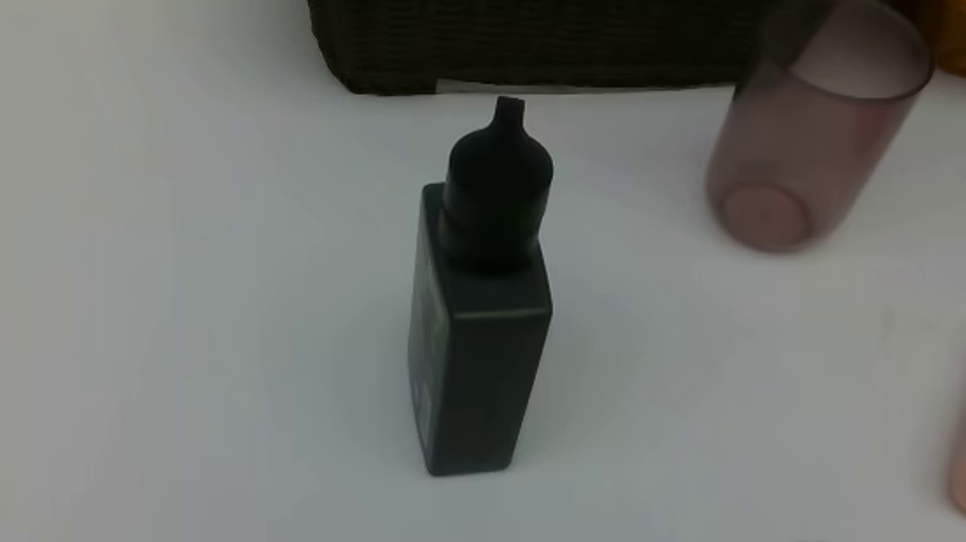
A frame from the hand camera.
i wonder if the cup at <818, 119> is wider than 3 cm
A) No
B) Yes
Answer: B
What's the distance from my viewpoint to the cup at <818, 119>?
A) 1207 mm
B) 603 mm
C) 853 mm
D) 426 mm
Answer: D
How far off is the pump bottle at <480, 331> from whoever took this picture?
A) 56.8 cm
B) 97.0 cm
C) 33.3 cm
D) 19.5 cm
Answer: C
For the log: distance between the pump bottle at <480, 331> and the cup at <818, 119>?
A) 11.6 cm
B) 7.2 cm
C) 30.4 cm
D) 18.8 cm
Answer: D
